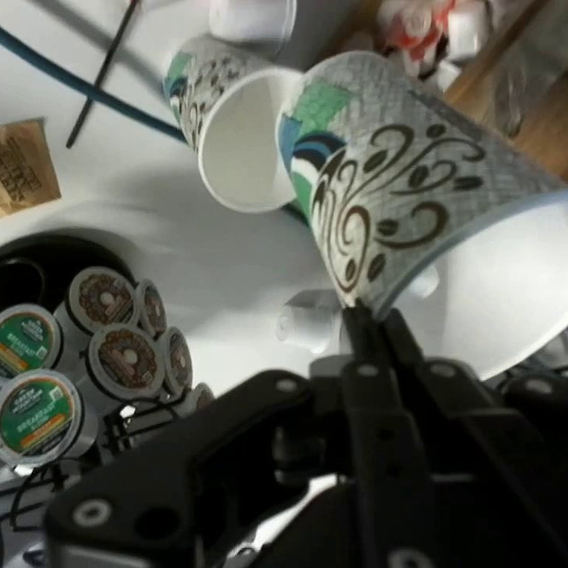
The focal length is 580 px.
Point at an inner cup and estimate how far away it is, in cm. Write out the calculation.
Pixel: (244, 174)
Endpoints: (244, 211), (252, 73)
Size in pixels = √((252 − 244)² + (211 − 73)²) = 138 px
Physical size ≈ 7.6 cm
Distance = focal length × physical size ÷ size in pixels = 580 × 7.6 ÷ 138 = 31.9 cm
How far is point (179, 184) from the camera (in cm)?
46.3
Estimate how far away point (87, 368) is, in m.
0.34
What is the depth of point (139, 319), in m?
0.43
